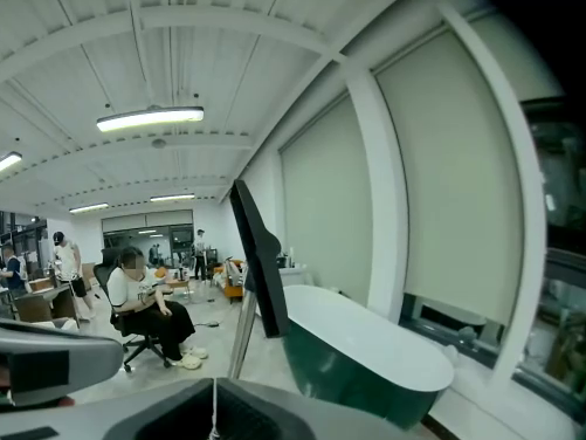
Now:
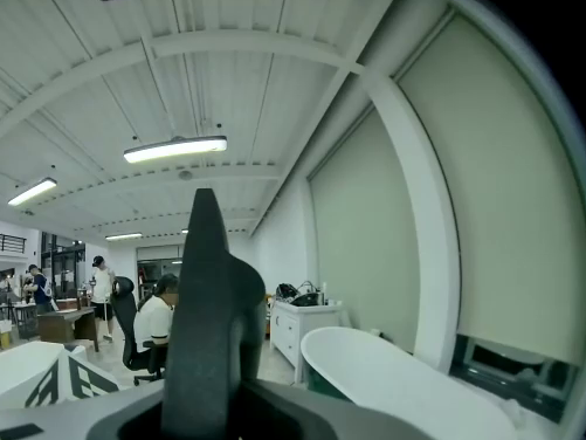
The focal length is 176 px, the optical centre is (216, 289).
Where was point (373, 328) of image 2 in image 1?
[333, 286]
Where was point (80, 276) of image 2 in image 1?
[43, 255]
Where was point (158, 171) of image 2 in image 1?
[129, 138]
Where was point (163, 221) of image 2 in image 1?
[130, 190]
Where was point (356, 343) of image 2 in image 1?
[321, 301]
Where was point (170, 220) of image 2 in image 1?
[137, 188]
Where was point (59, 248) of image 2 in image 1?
[18, 228]
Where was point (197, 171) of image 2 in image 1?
[169, 138]
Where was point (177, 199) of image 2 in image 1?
[146, 167]
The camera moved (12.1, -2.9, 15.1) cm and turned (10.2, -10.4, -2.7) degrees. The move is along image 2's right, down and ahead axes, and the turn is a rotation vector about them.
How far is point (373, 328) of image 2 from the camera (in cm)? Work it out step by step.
Match in image 1: (333, 286)
Lens distortion: too large to triangulate
Estimated depth ≈ 125.3 cm
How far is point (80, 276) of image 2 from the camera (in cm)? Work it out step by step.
Match in image 1: (43, 255)
Lens distortion: too large to triangulate
Estimated depth ≈ 435.3 cm
